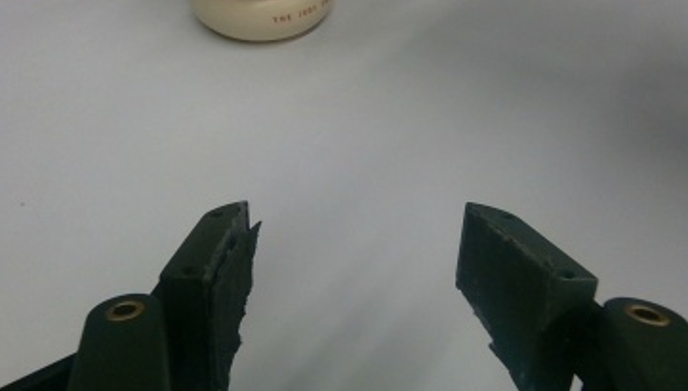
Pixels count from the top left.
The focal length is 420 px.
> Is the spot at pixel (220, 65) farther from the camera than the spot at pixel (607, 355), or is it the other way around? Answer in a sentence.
The spot at pixel (220, 65) lies farther out.
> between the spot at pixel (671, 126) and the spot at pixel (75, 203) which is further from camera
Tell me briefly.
the spot at pixel (671, 126)
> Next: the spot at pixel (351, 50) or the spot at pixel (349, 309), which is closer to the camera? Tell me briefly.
Should be the spot at pixel (349, 309).
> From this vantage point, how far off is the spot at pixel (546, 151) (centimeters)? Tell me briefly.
Around 24.3 centimetres.
